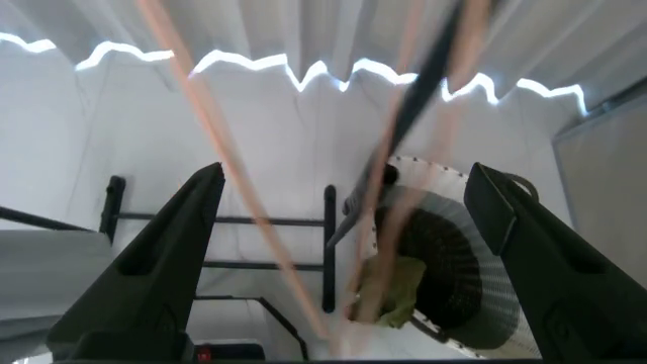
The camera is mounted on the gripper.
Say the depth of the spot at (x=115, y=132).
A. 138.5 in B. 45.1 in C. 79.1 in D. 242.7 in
B. 45.1 in
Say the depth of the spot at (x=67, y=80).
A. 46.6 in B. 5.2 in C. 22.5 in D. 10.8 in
A. 46.6 in
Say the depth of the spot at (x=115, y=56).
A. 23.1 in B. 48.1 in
B. 48.1 in
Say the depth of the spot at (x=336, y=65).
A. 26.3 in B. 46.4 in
B. 46.4 in
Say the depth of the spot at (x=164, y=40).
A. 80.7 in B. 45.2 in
B. 45.2 in
